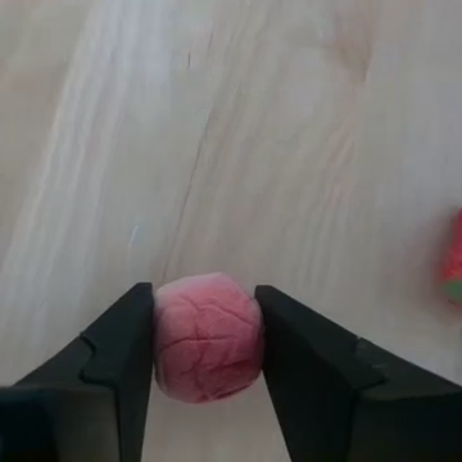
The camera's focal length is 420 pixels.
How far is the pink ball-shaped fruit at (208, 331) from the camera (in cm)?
9.3
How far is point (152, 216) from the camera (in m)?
0.126
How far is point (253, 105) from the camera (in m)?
0.133
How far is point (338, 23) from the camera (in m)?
0.140
